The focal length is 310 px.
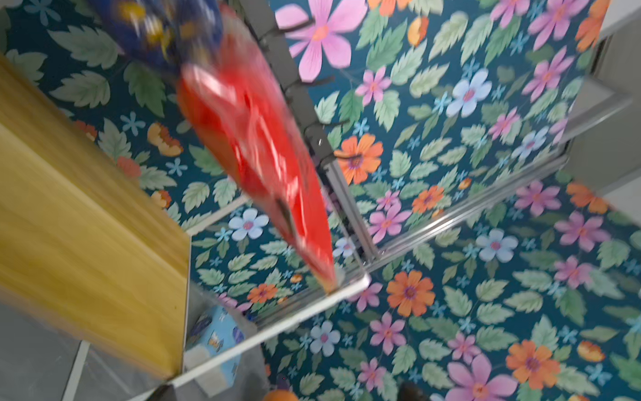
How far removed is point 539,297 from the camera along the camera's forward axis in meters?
0.738

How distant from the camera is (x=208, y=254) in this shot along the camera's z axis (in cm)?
67.5

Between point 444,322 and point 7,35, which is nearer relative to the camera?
point 7,35

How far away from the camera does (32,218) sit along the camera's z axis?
211 mm

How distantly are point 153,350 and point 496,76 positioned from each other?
27.52 inches

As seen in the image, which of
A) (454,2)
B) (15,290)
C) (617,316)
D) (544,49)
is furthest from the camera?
(617,316)

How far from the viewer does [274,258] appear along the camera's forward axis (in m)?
0.774

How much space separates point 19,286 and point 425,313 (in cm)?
80.3

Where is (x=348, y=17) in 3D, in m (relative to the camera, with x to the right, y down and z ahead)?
(0.035, -0.242, 0.468)

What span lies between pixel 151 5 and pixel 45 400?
1.337ft

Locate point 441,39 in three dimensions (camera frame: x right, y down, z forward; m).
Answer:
(0.192, -0.241, 0.544)

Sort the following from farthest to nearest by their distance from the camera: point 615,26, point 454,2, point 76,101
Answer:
point 615,26 → point 454,2 → point 76,101

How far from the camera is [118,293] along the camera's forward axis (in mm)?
252

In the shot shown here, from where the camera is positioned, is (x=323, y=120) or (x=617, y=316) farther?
(x=617, y=316)

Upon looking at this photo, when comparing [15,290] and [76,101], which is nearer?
[15,290]

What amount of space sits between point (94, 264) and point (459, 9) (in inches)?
23.02

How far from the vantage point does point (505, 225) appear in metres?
0.855

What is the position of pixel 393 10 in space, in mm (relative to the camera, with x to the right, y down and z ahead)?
(102, -257, 485)

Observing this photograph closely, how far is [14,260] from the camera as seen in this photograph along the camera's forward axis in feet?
0.601

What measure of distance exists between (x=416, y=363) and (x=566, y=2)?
712mm

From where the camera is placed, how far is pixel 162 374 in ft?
0.851

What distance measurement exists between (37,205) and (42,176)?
3.2cm

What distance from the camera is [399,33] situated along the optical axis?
51.1cm
